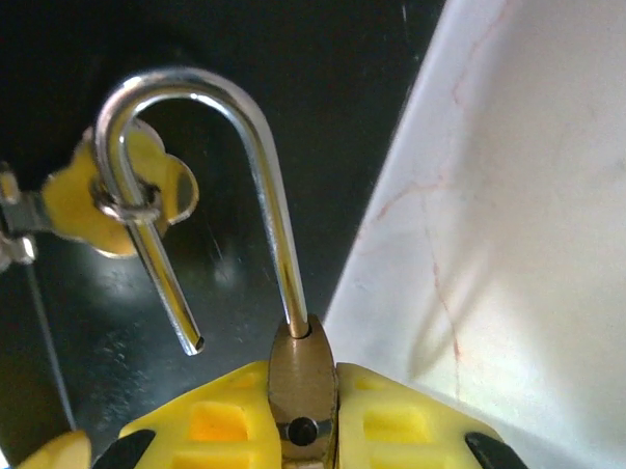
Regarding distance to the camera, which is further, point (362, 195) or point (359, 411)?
point (362, 195)

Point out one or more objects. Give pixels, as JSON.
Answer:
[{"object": "small hasp ring", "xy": [131, 203]}]

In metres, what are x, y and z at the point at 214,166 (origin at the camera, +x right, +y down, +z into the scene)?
(-0.023, -0.016, 0.093)

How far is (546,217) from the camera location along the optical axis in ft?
0.21

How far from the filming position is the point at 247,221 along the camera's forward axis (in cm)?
10.3

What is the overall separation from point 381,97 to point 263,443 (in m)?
0.07

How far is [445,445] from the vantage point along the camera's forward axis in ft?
0.20

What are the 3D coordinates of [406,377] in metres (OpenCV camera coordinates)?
(0.022, 0.034, 0.098)

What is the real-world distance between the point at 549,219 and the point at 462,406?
0.144 feet

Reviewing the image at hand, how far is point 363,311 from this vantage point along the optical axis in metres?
0.11

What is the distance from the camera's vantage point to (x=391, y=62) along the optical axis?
8.1cm

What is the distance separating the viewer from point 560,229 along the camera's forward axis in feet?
0.21

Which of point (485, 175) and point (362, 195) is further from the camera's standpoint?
point (362, 195)

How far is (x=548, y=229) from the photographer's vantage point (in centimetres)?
6.4

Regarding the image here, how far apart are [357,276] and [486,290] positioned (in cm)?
3.8

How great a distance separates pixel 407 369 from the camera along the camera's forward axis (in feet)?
0.32
